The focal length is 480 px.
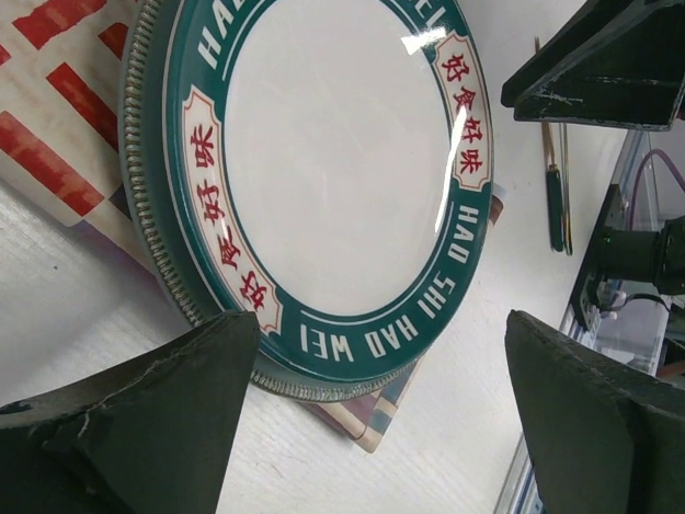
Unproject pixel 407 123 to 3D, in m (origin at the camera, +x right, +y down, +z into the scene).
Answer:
(0.034, -0.070, 0.248)

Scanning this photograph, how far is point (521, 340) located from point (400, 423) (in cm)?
18.3

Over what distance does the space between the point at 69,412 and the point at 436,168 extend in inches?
9.01

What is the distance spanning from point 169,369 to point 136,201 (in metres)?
0.070

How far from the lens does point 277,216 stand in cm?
19.2

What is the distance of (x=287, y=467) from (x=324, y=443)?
24mm

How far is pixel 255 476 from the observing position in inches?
8.55

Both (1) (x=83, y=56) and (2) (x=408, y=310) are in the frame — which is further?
(2) (x=408, y=310)

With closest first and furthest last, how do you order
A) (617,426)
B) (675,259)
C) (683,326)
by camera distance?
(617,426), (675,259), (683,326)

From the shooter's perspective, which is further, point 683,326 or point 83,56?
point 683,326

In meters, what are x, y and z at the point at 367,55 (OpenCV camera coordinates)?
(0.012, -0.095, 0.224)

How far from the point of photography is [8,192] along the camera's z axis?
148 mm

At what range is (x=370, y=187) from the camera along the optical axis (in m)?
0.232

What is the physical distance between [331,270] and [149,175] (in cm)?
9.0

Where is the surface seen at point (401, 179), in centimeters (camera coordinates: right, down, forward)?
(3.1, -4.1, 24.8)

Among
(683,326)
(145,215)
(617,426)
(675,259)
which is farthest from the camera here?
(683,326)

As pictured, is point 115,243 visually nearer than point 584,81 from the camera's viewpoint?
Yes

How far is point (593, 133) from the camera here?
20.20 inches

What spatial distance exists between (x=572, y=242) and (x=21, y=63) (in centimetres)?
48.0

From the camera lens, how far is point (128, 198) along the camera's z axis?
0.147 m

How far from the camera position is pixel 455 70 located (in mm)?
260

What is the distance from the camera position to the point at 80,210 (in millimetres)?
147

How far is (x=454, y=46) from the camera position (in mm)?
254
